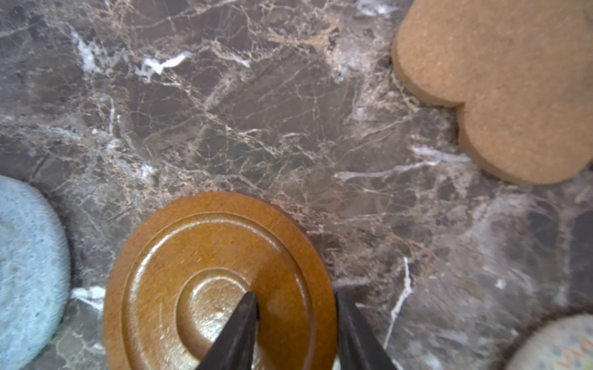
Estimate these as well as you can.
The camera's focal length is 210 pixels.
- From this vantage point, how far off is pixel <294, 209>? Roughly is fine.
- about 0.10 meters
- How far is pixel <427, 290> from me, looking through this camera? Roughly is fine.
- about 0.09 meters
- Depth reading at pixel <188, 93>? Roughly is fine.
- about 0.11 meters
